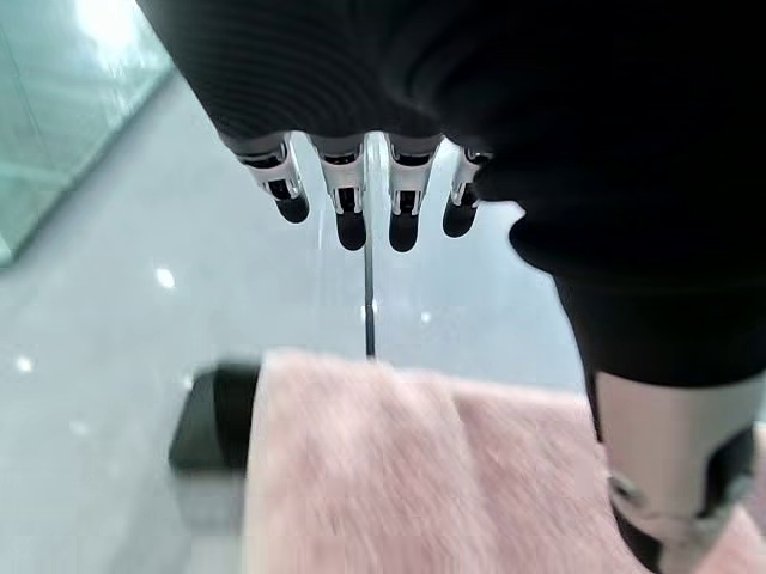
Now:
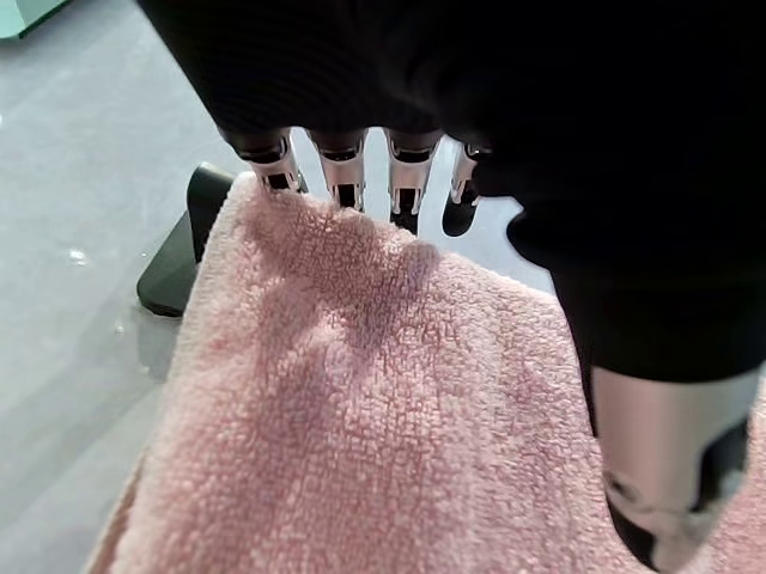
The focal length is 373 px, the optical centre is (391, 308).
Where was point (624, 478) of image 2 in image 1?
on the gripper
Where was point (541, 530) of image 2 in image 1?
out of view
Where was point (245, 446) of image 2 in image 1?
out of view
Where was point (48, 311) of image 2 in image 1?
[60, 523]
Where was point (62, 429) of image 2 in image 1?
out of view
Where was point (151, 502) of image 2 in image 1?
out of view
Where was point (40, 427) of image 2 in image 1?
out of view
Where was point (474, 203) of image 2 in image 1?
on the gripper
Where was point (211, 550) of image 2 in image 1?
out of view
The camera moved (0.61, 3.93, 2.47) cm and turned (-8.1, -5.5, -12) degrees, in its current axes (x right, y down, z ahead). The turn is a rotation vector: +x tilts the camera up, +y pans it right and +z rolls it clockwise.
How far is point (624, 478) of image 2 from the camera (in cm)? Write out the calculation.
Same point in image 1: it moves with the camera, so can't triangulate
Depth ≈ 7.6 cm
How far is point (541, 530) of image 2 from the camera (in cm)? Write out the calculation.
Same point in image 1: out of view, so can't triangulate
Depth ≈ 14.1 cm
